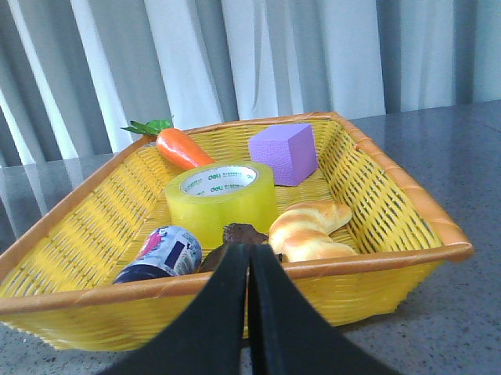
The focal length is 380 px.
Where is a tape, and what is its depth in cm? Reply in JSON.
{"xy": [227, 185], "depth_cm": 42.5}
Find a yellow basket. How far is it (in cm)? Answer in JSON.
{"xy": [58, 269], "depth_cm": 28.3}
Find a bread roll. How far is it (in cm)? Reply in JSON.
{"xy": [300, 232], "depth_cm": 27.5}
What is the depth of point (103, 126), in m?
0.79
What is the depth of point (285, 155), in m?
0.45
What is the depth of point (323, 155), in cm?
51.3
